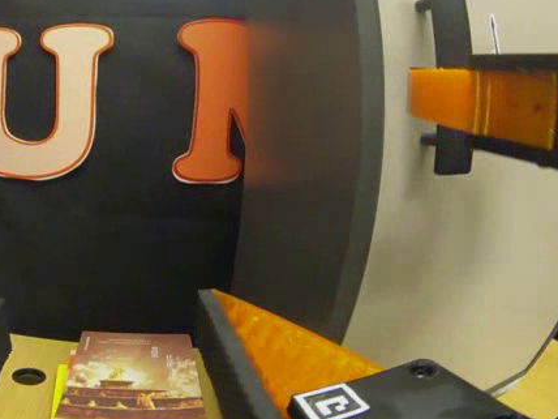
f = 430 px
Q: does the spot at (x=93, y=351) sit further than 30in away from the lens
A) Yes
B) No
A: B)
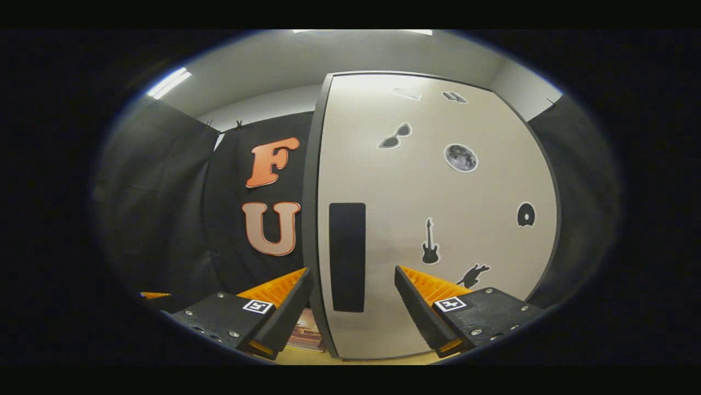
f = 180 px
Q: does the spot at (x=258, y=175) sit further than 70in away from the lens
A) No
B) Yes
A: A)
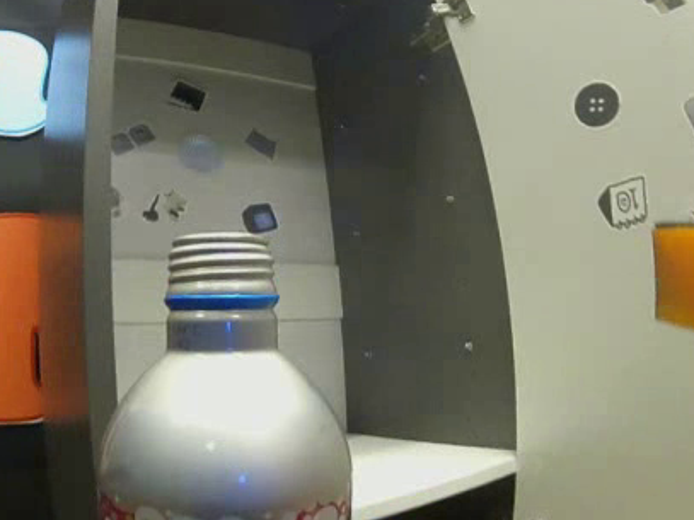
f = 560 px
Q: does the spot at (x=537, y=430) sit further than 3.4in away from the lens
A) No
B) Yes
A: B)
